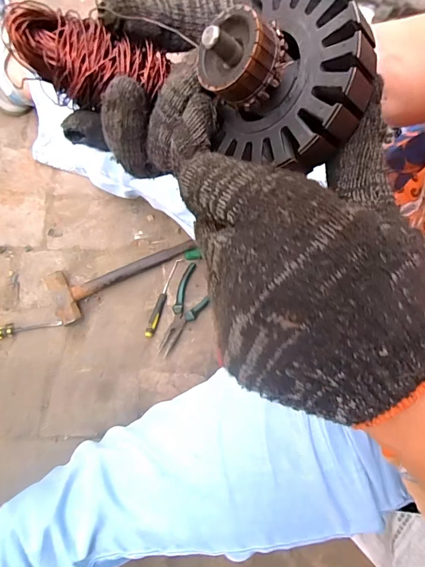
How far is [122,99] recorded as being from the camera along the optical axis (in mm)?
174

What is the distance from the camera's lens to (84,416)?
2.239 feet

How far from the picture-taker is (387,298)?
0.421 ft

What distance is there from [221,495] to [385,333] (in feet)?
1.003

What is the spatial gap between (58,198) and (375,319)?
795mm

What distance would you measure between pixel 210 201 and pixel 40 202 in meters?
0.759

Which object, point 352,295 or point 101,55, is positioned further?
point 101,55

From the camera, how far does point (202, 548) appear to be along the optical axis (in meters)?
0.388

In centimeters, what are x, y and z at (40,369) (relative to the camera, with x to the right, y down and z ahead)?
(-31.4, 15.7, 69.8)

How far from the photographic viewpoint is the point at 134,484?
390 millimetres

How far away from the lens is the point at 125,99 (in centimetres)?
17.4

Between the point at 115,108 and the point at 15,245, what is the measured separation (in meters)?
0.686

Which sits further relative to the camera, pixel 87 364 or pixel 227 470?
pixel 87 364

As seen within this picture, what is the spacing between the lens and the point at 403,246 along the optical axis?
13.5 centimetres

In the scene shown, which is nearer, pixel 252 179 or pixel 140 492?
pixel 252 179

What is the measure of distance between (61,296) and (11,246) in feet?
0.554

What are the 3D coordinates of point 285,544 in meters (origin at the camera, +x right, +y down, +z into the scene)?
(0.073, 0.260, 0.381)

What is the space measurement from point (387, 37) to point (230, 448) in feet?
1.168

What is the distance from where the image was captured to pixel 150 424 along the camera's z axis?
17.25 inches

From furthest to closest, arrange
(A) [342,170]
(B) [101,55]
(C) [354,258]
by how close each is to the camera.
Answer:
(B) [101,55]
(A) [342,170]
(C) [354,258]

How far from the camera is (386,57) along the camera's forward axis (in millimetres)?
199

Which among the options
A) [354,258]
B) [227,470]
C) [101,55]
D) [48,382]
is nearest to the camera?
[354,258]

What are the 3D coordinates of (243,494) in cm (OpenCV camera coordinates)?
(2.9, 19.9, 36.0)
